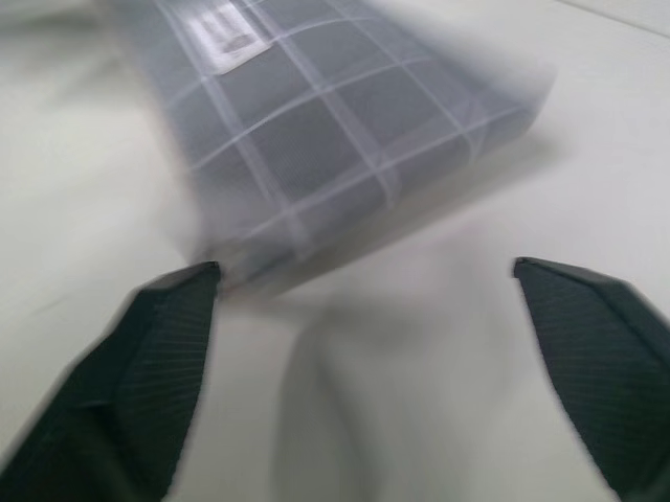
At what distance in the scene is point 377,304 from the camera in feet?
0.408

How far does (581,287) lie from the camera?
0.077m

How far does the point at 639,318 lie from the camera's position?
6.6 cm

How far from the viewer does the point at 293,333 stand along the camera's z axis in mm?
121

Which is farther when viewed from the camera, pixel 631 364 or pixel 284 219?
pixel 284 219

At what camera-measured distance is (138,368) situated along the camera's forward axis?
0.061 m

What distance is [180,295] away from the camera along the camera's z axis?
0.250 feet

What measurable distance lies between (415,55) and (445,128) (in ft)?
0.107

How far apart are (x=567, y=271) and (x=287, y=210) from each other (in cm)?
7.2

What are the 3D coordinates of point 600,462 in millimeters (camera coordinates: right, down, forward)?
(46, 36, 69)

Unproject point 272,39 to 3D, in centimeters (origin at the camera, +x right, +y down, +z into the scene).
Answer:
(-2.2, -8.1, 15.7)

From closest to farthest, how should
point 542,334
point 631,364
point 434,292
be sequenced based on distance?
point 631,364 < point 542,334 < point 434,292

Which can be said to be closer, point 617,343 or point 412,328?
point 617,343

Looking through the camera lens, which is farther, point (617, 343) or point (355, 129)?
point (355, 129)

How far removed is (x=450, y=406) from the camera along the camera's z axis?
0.105m

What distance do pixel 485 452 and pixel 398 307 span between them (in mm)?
44

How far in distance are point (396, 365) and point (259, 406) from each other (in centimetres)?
3.9

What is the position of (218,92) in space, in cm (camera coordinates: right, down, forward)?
(-4.0, -5.6, 14.7)

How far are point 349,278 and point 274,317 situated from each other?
25mm

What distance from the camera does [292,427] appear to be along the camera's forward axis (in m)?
0.108

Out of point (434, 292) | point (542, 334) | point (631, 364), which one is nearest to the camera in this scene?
point (631, 364)

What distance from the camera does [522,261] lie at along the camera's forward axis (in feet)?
0.322

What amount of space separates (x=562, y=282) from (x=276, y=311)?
2.98 inches
